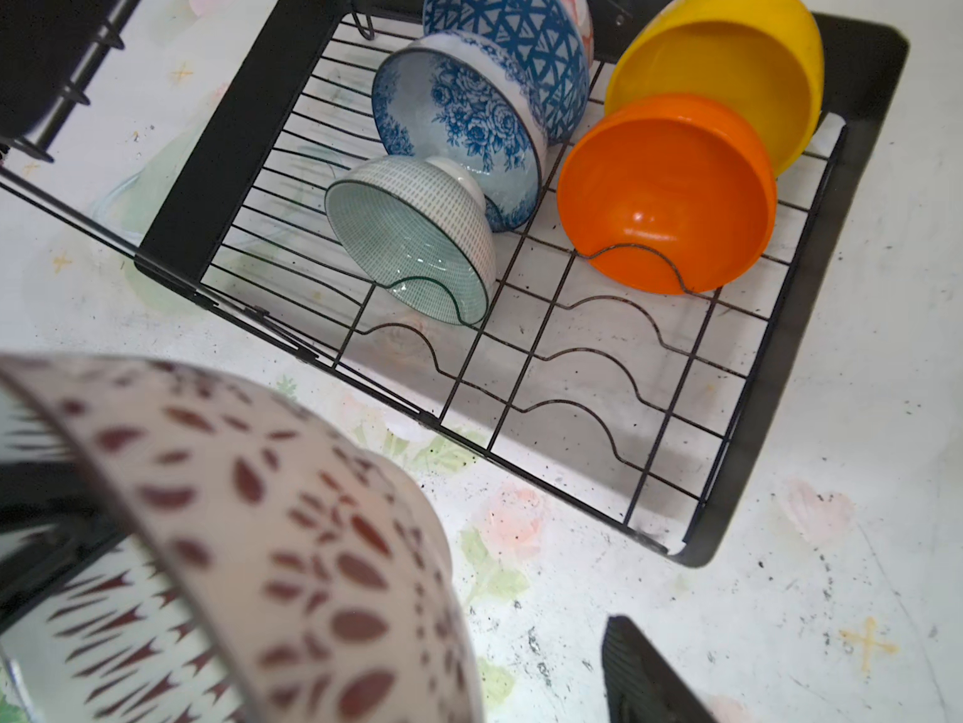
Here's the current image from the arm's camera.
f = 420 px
Would pulling the glossy plain orange bowl at [668, 181] to the left bring it closer to the centre of the photo? -> yes
Swinging the camera right or left would put the plain yellow bowl at [727, 51] closer to the centre of view. Which is it? -> right
